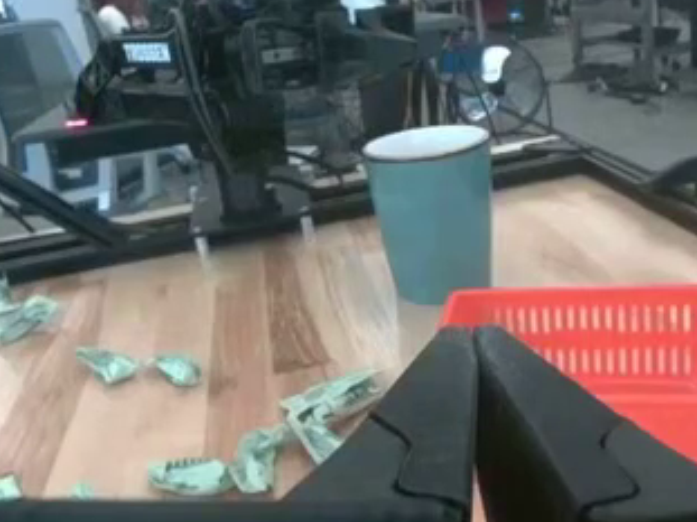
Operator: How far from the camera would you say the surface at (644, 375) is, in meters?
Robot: I'd estimate 0.392 meters.
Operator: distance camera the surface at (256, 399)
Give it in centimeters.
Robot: Somewhere near 46.9 centimeters.
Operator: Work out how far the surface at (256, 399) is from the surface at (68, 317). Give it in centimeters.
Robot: Estimated: 25.6 centimeters.
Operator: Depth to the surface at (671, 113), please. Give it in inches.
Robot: Maybe 129.1 inches.
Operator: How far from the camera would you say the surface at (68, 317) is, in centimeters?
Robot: Around 64.5 centimeters.
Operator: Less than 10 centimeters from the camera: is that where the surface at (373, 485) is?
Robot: Yes
